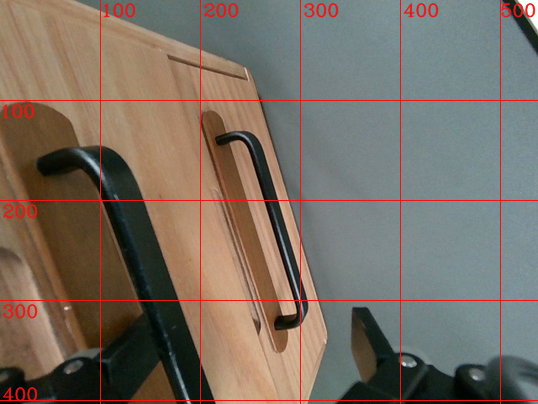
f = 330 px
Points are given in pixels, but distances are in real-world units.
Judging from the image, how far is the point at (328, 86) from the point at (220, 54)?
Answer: roughly 5.2 inches
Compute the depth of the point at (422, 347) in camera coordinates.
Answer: It's about 14.7 inches away.
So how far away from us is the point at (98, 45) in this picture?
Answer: Roughly 6.1 inches from the viewpoint.
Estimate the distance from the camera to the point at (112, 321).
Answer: 4.8 inches from the camera.
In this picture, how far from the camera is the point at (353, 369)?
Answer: It's roughly 16.2 inches from the lens.
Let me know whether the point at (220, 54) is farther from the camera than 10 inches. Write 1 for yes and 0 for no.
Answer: 1
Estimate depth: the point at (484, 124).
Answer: The depth is 11.9 inches.
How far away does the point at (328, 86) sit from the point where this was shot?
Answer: Around 13.5 inches.
